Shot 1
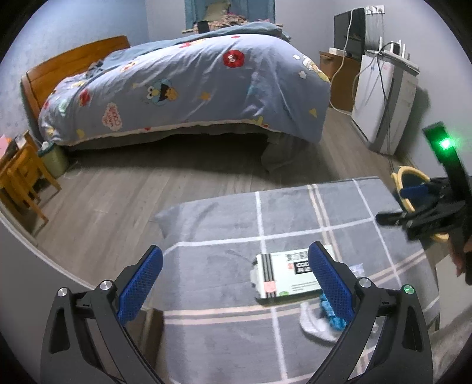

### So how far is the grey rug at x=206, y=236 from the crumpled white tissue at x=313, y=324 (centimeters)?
22.7

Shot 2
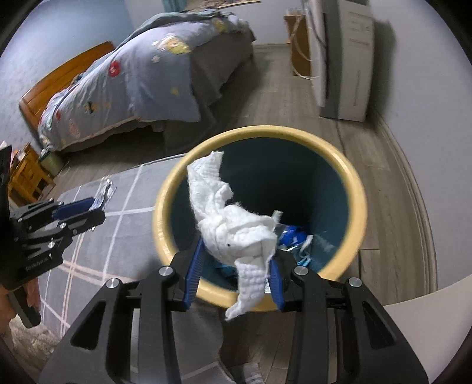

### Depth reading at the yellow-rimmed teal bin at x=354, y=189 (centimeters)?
17.7

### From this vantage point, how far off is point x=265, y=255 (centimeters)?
9.3

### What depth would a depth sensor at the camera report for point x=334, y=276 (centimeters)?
13.0

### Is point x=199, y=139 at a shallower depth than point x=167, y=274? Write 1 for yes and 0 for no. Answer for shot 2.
0

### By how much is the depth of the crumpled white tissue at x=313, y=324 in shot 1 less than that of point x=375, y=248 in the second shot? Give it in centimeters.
15.8

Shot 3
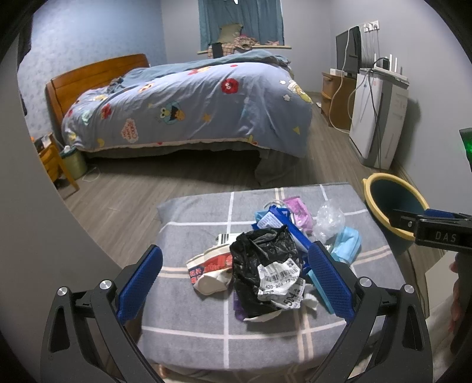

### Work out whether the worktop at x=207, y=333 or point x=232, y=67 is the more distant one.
point x=232, y=67

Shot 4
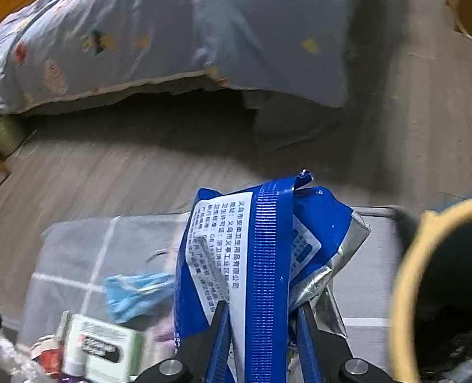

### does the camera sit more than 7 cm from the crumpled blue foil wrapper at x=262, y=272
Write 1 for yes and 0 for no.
1

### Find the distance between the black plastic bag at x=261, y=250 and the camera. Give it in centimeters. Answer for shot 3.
26.2

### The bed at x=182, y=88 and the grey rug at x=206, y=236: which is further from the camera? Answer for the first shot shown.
bed

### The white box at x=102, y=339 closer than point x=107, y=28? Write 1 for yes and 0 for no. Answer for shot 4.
1

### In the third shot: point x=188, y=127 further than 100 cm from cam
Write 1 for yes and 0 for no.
0

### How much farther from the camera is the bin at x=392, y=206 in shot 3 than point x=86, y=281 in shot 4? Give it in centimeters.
10.6

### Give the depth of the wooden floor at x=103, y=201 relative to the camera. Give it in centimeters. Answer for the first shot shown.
70.1

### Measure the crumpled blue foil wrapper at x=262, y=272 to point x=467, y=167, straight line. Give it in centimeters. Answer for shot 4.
67.8

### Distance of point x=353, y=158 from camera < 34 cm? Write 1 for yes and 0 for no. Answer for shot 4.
0

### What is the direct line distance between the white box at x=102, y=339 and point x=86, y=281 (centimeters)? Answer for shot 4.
10.4

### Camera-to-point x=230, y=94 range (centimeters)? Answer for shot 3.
68.5

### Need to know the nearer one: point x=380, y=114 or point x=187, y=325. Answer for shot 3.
point x=187, y=325

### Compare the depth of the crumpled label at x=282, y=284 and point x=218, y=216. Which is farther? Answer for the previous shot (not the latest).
point x=218, y=216

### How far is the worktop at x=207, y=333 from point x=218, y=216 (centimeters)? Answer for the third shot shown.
26.3

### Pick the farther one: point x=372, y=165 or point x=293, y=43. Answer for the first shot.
point x=293, y=43

